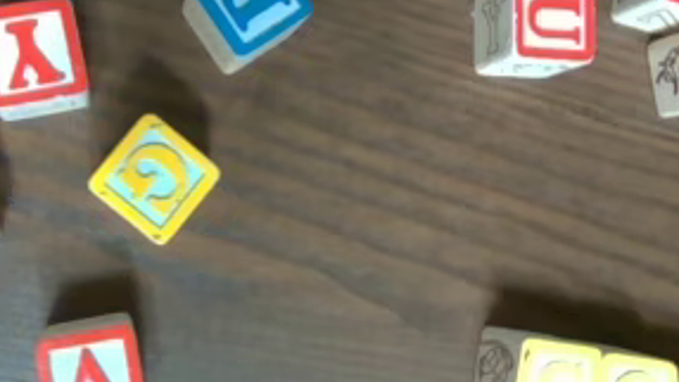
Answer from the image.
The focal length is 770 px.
Measure the surface at 457,24 to the surface at 300,262, straight line. Answer: about 10.6 cm
Measure the surface at 41,58 to the surface at 243,186, straight line. Answer: about 8.2 cm
Measure the surface at 580,221 to the surface at 72,81, straight line. Answer: about 19.5 cm
Estimate the camera's range to the surface at 41,58. Answer: about 22.2 cm
